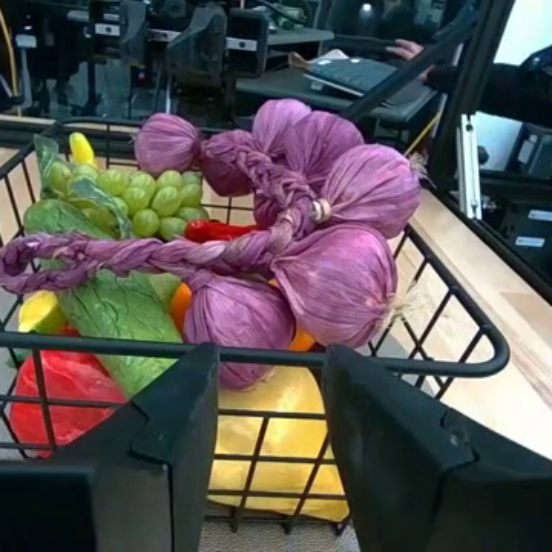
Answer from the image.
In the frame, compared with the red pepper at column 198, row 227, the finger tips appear lower.
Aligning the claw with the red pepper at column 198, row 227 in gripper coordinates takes 3.0 centimeters to the left and 2.2 centimeters down.
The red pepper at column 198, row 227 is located 21.7 centimeters from the end effector's fingertips.
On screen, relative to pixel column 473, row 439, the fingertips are higher.
